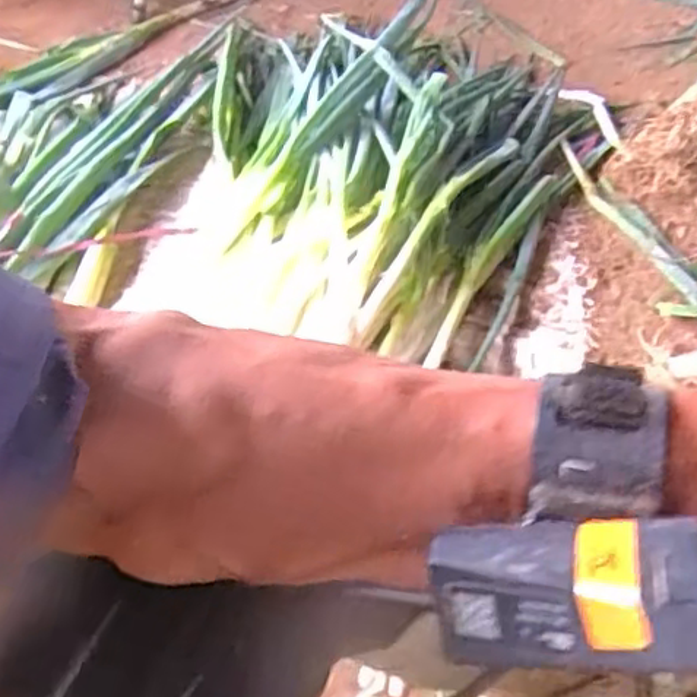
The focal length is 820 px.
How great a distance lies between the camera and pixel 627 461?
0.798 feet

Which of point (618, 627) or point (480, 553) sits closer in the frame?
point (618, 627)

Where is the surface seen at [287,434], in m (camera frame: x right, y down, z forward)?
(-0.020, 0.026, 0.266)

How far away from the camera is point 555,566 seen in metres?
0.219

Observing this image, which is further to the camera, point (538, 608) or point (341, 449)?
point (341, 449)

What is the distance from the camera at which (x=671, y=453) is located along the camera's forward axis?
9.75 inches

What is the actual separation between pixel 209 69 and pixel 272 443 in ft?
4.326

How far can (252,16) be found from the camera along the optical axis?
1781 mm

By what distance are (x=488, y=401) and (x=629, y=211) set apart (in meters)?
0.970

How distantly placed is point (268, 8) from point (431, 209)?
3.320 ft

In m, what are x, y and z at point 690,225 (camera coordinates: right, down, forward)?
(0.470, -0.174, 1.134)

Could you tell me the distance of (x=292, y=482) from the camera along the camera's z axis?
0.870ft

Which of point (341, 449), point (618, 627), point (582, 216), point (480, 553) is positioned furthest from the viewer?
point (582, 216)

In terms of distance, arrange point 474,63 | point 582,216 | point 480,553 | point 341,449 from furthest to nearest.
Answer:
point 474,63
point 582,216
point 341,449
point 480,553

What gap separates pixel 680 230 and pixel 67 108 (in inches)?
40.63

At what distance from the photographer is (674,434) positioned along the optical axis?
24.8 centimetres

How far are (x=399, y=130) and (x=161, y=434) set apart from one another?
969mm

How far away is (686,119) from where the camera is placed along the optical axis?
3.843 feet

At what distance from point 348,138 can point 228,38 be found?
0.486 m

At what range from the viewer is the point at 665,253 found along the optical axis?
3.531 feet

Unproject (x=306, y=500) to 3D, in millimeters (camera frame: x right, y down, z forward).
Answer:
(-14, 45, 264)

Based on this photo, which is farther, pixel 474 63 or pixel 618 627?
pixel 474 63

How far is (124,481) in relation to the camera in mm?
272
